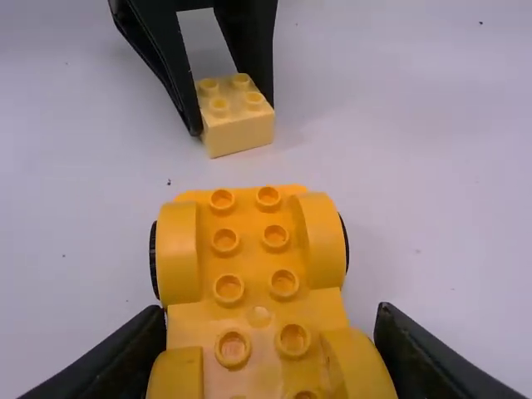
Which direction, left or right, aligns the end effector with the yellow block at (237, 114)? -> left
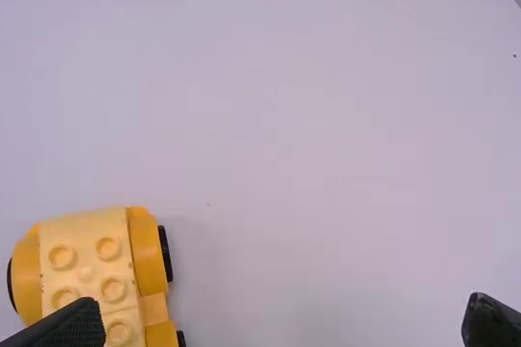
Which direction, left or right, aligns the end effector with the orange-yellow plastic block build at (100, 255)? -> left
